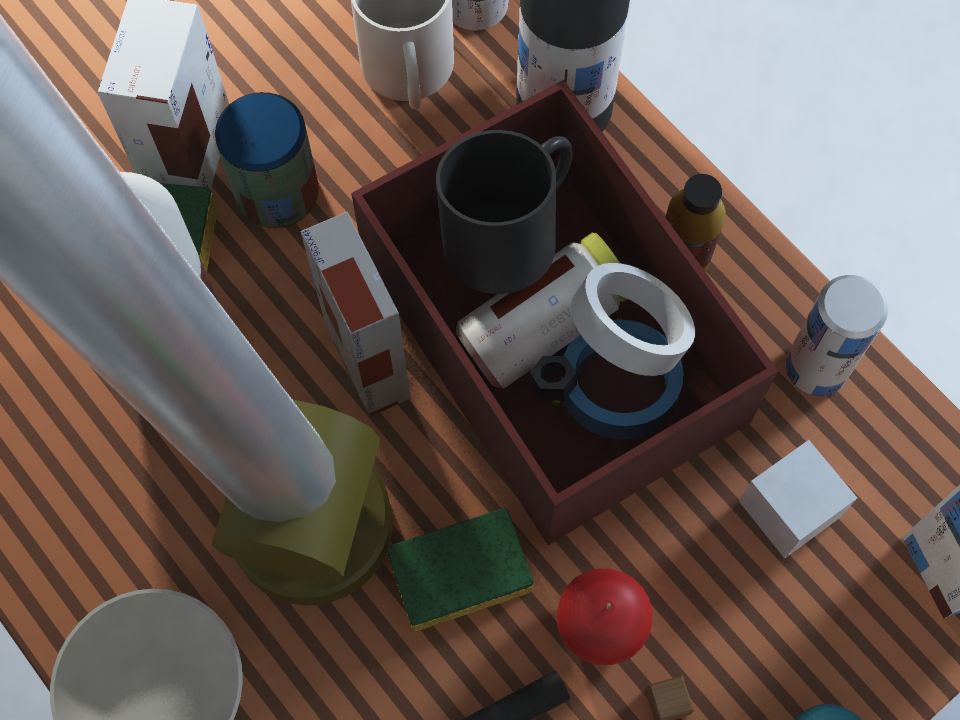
Checking: how far is the jar at (534,315) from the nut at (550,368)? Tell me briefly.
=> Straight line: 1.9 inches.
Camera-to-nut at (550,368) range? Tell me briefly.
=> Looks like 45.4 inches.
Camera distance of the can at (267,159)? Tell me briefly.
=> Estimated at 45.5 inches.
How far is the jar at (534,315) from where the picture was taken? Tell me briefly.
=> Close to 44.7 inches.
Looking at this photo, what's the depth of point (927,576)? Answer in a sentence.
=> I'd say 44.4 inches.
What depth would a depth sensor at the camera report for point (623,360)? Answer in a sentence.
=> Its depth is about 41.9 inches.
So how far away from us is point (461,225) in this picture? Answer in a sentence.
=> It's 42.1 inches away.
How far does the camera sit from point (540,370)? Answer in a sentence.
=> It's about 44.9 inches away.
